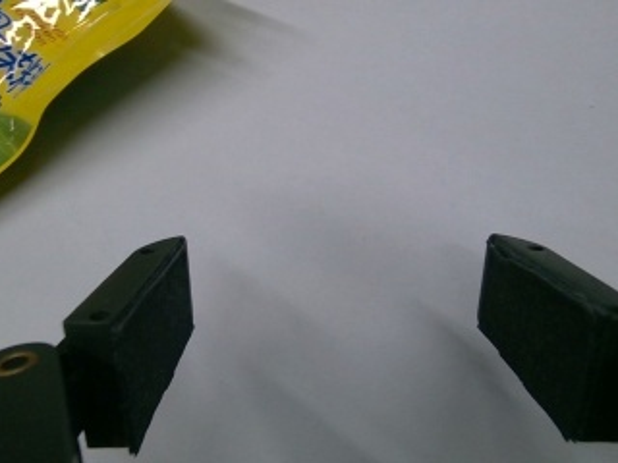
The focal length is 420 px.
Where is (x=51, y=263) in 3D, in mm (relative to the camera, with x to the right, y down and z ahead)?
(-87, 11, 140)

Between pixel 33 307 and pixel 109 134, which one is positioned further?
pixel 109 134

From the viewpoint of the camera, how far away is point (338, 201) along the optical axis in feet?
0.483

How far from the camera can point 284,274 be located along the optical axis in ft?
0.440

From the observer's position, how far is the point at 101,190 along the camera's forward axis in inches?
6.24

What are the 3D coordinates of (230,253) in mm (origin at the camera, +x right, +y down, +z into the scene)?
(-26, 7, 139)

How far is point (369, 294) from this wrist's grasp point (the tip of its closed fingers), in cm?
2.4

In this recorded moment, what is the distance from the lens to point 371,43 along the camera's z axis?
0.629 feet

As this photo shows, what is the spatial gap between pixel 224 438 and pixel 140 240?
0.073 m

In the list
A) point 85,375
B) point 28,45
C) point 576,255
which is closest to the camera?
point 85,375

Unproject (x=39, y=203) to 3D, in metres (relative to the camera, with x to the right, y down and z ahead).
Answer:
(-0.102, -0.011, 0.156)

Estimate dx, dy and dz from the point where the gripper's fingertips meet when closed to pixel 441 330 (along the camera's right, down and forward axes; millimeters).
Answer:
(31, 22, 8)

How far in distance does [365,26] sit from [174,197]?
0.123 meters

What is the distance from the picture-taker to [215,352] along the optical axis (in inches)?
4.72

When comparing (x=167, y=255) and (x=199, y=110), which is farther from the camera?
(x=199, y=110)

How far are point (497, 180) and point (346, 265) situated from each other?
62 millimetres

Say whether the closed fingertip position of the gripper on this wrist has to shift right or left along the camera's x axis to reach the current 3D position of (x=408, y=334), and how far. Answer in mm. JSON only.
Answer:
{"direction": "right", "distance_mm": 22}

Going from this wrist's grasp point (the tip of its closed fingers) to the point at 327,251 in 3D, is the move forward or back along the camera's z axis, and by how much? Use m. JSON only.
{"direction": "forward", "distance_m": 0.024}

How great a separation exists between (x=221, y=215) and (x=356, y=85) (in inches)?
3.19

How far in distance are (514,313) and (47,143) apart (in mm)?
183

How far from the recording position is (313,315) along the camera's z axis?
0.414 feet

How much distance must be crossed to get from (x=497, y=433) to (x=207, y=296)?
8.8 centimetres

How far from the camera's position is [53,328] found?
0.128 meters

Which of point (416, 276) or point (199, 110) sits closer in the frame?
point (416, 276)

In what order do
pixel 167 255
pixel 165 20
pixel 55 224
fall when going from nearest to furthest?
pixel 167 255, pixel 55 224, pixel 165 20

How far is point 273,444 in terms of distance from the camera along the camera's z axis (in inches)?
4.16

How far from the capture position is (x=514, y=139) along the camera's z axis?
15.5 centimetres
